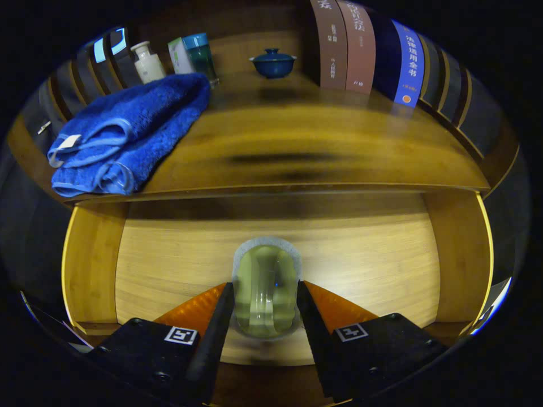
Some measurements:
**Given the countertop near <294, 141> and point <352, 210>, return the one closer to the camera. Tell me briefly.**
The countertop near <294, 141>.

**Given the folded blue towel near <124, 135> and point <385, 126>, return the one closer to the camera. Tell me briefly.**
The folded blue towel near <124, 135>.

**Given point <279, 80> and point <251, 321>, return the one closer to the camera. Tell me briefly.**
Point <251, 321>.

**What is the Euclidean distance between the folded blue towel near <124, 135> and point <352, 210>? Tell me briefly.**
Close to 254 millimetres.

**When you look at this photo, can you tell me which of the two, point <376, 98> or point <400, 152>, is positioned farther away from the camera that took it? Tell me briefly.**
Point <376, 98>, I'd say.

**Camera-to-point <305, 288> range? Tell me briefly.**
That's 126 millimetres.

